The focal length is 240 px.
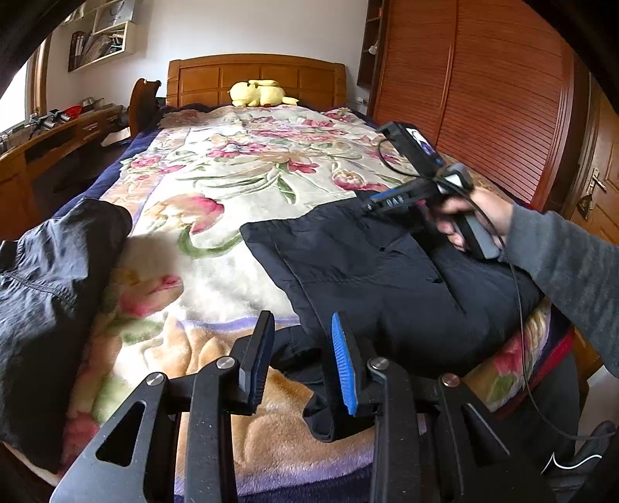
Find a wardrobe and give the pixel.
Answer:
(484,97)

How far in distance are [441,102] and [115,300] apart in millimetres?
1454

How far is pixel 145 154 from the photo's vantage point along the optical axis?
0.66m

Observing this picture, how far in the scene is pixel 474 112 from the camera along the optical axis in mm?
733

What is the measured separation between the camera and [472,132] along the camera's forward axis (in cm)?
78.4

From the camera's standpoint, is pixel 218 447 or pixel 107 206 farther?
pixel 107 206

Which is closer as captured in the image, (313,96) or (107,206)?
(107,206)

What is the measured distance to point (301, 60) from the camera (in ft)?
4.46

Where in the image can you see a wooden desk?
(43,147)

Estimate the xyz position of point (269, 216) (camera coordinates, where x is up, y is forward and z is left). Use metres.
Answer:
(0.068, 0.378, 0.055)

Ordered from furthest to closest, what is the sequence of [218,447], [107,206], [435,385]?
[107,206] → [435,385] → [218,447]

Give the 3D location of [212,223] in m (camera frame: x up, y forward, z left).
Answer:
(0.055, 0.349, 0.141)

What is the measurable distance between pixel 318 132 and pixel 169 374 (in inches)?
43.98

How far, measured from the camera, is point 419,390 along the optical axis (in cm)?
6.5

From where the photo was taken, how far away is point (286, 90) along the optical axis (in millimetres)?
1467

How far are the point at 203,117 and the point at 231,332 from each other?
1409 mm

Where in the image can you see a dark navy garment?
[379, 279]

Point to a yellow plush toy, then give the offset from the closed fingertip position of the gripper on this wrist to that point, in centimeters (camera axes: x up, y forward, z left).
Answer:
[259,93], offset (110.7, 112.6, 28.6)

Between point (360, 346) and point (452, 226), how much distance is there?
22.1 cm

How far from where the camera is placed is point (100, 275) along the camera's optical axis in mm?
195

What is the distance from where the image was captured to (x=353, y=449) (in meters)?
0.12
